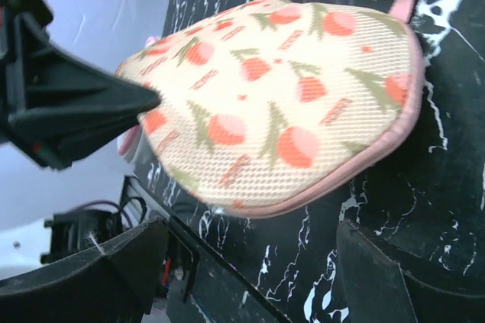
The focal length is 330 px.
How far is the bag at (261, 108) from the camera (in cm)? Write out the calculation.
Physical size ≈ 17.2 cm
Edges: (157, 156), (416, 38)
Size in the image = √((416 − 157)² + (156 − 38)²) = 285 px
Depth = focal length × physical size ÷ size in the image = 330 × 17.2 ÷ 285 = 19.9 cm
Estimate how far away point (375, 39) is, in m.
0.202
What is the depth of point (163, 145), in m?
0.208
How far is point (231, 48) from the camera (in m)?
0.240
